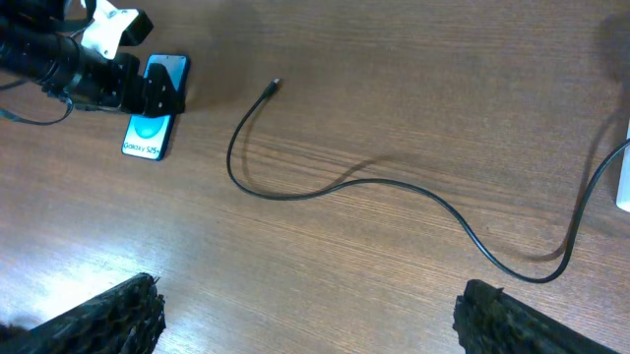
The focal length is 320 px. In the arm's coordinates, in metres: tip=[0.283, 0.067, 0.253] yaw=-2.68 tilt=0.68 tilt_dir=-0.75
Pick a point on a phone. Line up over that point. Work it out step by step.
Phone: at (145, 143)
Going straight down, the gripper lands at: (380, 257)
Error right in the image ≈ -0.323 m
Error up in the image ≈ 0.152 m
Image right, in the arm's axes = (cos(yaw), sin(yaw)) = (cos(-2.68), sin(-2.68)) = (-0.895, -0.445)
Image up, in the arm's axes = (-sin(yaw), cos(yaw)) = (0.445, -0.895)
Move = error right · image right + error up · image up = -0.323 · (-0.895, -0.445) + 0.152 · (0.445, -0.895) = (0.357, 0.008) m
Target = tip + move = (0.283, 0.067) + (0.357, 0.008) = (0.640, 0.075) m
Distance to move = √(0.357² + 0.008²) = 0.357 m
Lined up already (within 0.02 m)? 0.357 ≥ 0.02, so no
